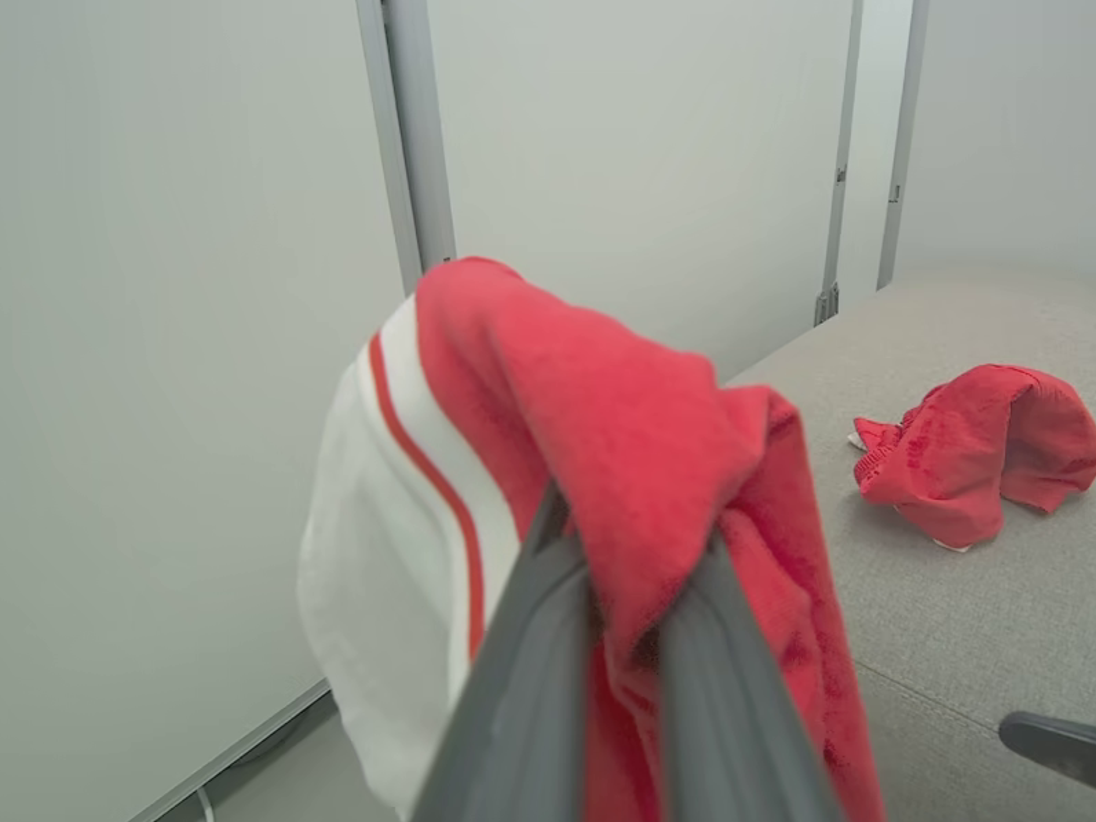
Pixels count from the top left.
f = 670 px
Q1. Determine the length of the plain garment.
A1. about 6.7 in

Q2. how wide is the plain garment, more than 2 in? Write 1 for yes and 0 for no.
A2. 1

